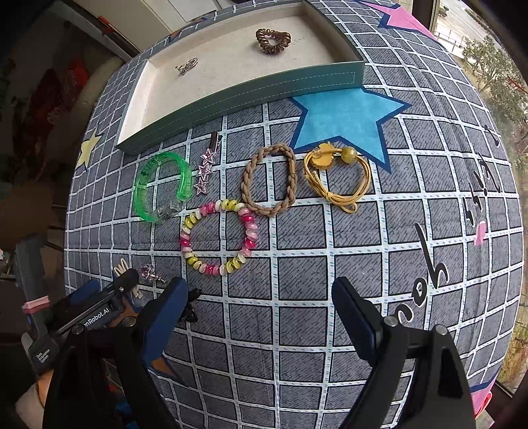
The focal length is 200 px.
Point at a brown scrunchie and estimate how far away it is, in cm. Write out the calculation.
Location: (277, 148)
Endpoints: (242, 182), (296, 177)
Size in the image = √((296 − 242)² + (182 − 177)²) = 54 px
Real size ≈ 4.5 cm
Distance = focal length × real size ÷ size in the image = 200 × 4.5 ÷ 54 = 16.7 cm
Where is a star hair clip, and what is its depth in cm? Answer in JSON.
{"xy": [208, 158], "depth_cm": 17.6}
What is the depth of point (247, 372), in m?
0.148
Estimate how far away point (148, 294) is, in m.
0.189
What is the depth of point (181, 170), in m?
0.176
